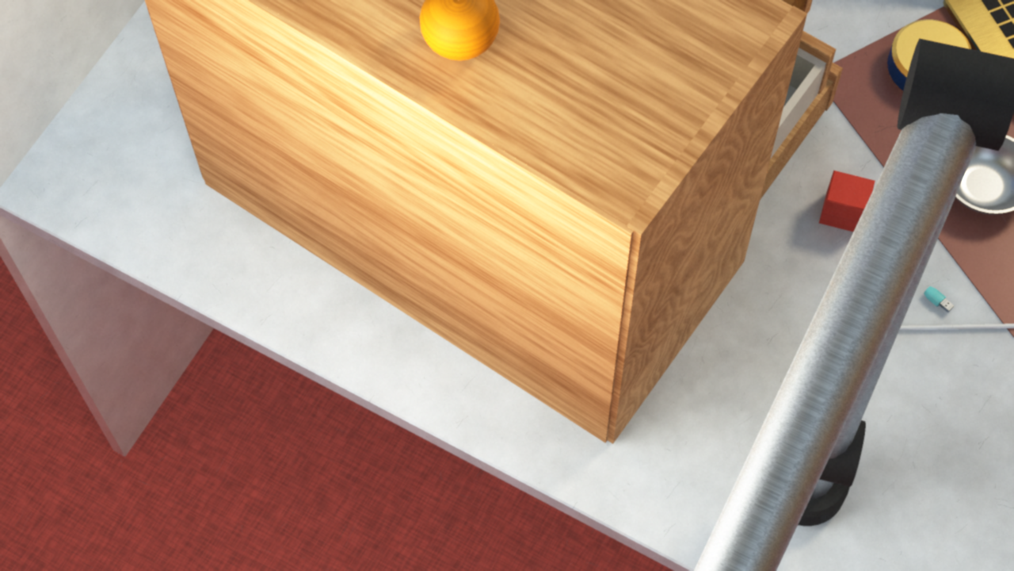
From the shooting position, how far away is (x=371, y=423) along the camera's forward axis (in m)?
2.543

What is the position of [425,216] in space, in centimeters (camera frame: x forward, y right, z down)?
(156.4, -7.1, -6.0)

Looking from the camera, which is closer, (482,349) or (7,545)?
(482,349)

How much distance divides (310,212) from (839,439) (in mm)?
555

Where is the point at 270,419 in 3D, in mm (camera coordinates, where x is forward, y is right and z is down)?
(2547, -338, 191)

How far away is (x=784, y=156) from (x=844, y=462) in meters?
0.377

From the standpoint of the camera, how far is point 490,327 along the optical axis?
66.19 inches

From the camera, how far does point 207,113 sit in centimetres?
169.6

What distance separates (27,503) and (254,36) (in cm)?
122.2

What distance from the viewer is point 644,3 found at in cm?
143.1

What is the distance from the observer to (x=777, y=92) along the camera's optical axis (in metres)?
1.495

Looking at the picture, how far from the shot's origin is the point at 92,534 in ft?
8.115

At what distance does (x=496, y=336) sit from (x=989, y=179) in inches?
22.09

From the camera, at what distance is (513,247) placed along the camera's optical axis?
149.7 cm

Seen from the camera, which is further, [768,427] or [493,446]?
[493,446]

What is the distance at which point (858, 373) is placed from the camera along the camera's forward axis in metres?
1.128

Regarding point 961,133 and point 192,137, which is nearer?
point 961,133
